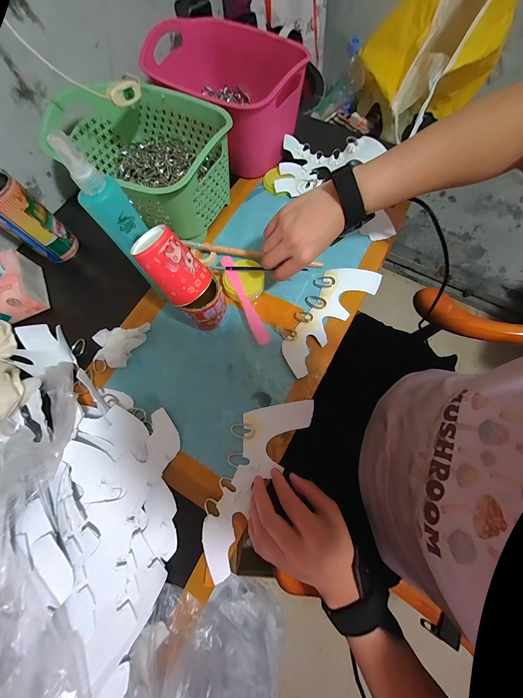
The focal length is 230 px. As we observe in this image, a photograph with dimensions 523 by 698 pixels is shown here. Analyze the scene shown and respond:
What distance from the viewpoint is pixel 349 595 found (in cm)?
23.9

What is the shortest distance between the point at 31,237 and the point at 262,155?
415 millimetres

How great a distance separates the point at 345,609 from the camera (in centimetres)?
24.2

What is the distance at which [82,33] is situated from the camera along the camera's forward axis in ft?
1.242

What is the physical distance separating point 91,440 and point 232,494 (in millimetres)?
191

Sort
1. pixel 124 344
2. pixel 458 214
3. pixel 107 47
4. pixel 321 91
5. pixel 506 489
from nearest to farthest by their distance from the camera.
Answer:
pixel 506 489 < pixel 124 344 < pixel 107 47 < pixel 321 91 < pixel 458 214

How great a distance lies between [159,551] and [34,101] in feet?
2.268

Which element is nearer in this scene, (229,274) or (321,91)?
(229,274)

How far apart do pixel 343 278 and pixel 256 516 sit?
1.151 ft

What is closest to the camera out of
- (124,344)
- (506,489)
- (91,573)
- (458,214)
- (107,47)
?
(506,489)

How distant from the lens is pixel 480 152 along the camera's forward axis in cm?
24.2

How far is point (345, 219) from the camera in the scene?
281 millimetres

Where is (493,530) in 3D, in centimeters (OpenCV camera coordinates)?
(19.4, 15.2, 19.2)

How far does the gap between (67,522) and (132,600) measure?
0.356 ft

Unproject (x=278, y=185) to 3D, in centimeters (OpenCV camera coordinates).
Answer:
(3.1, -30.7, 43.3)

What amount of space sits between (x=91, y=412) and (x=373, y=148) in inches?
25.99

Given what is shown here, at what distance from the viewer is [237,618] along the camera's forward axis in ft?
2.402

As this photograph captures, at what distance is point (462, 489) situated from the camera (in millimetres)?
221

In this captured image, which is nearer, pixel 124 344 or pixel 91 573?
pixel 91 573

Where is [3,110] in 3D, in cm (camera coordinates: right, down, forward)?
(-39.3, -36.3, 35.1)

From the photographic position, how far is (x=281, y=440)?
316 millimetres

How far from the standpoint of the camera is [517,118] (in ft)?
0.743

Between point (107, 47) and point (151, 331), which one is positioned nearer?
point (151, 331)
